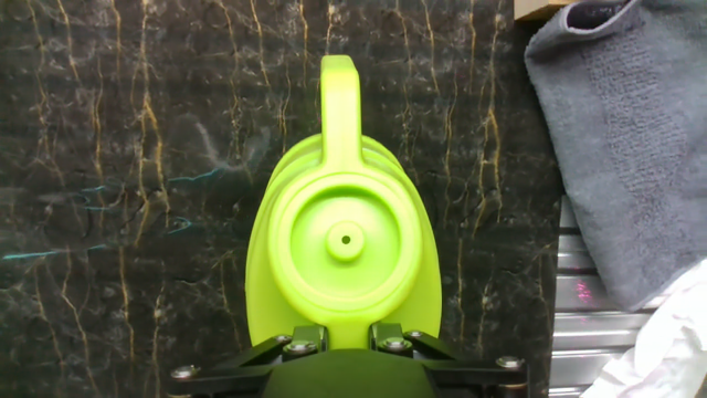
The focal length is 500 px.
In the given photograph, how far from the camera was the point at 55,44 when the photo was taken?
39.1 centimetres

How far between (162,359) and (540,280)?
353mm

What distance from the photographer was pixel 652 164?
0.46 metres

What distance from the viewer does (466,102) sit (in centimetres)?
44.8

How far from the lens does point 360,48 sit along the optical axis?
42.8 centimetres

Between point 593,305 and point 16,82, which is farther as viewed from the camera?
point 593,305

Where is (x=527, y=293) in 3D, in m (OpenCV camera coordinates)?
(0.164, 0.095, 0.480)

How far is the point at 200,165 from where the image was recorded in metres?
0.42

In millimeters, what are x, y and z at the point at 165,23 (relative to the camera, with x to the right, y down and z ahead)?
(-153, -136, 401)

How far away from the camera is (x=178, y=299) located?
429 mm

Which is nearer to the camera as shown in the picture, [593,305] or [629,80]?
[629,80]

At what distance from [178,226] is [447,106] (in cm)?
25.6

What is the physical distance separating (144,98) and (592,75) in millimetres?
387

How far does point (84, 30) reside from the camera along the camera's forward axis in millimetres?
393

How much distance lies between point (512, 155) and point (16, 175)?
0.42 metres

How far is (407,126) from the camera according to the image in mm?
442

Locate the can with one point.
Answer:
(345, 249)
